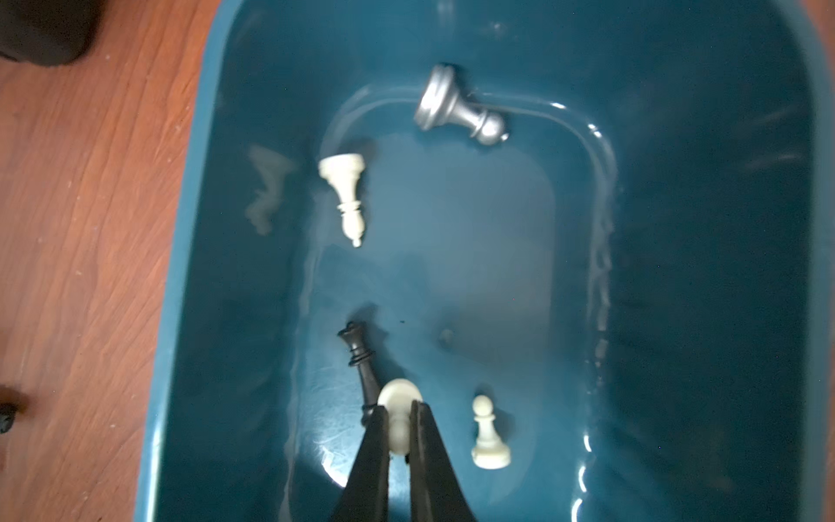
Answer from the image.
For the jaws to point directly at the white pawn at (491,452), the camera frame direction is down.
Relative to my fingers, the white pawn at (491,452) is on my right.
